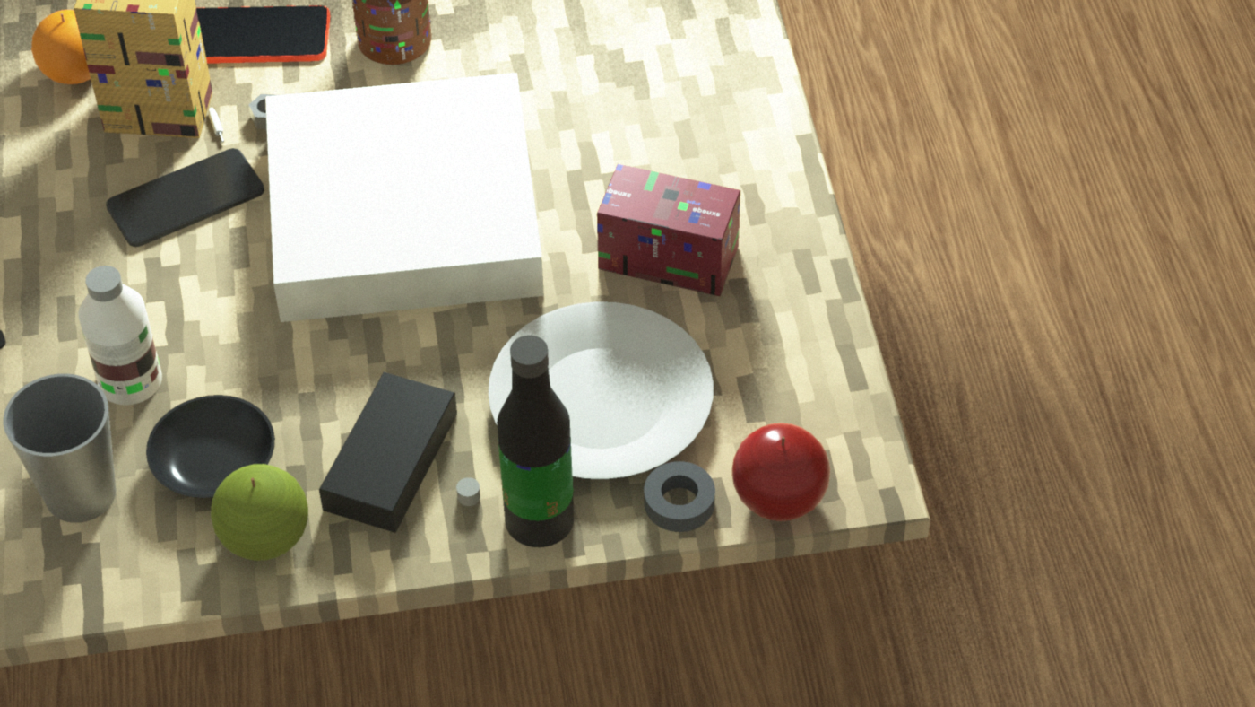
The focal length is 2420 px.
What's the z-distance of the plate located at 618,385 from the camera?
2.18 meters.
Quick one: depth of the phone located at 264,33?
2.46 meters.
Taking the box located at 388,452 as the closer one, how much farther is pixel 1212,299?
0.96 meters.
